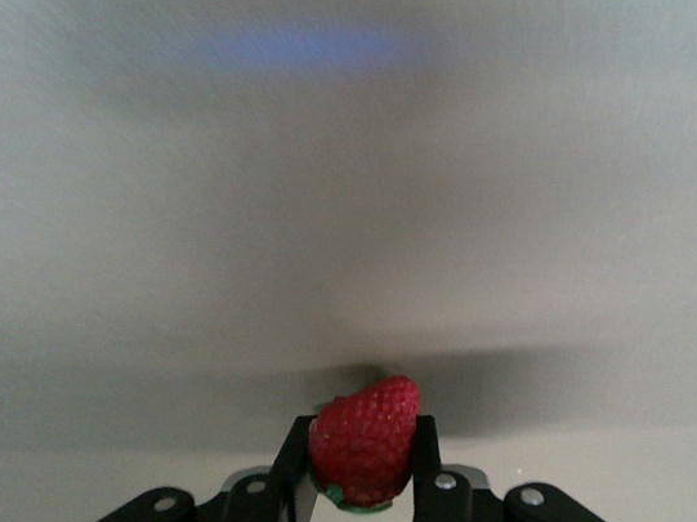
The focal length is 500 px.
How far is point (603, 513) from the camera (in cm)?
18.6
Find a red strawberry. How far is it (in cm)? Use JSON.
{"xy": [361, 433], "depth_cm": 13.6}
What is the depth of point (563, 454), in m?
0.17
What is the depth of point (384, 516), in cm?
18.9
